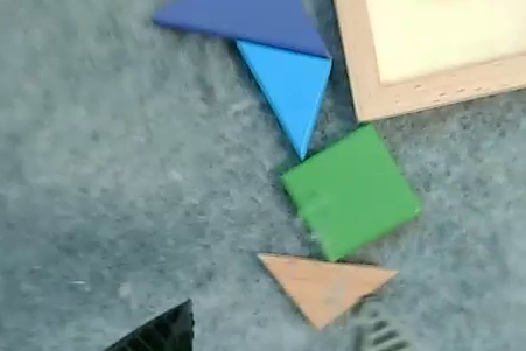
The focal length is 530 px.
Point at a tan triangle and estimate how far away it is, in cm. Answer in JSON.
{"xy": [324, 287], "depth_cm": 18.9}
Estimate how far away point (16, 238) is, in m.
0.225
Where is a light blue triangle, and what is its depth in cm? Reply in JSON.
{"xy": [293, 84], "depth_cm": 18.8}
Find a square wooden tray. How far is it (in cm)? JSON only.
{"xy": [384, 89], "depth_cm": 18.2}
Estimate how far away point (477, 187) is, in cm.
18.5
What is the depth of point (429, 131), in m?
0.188
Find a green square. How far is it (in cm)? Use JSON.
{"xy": [351, 191], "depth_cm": 18.6}
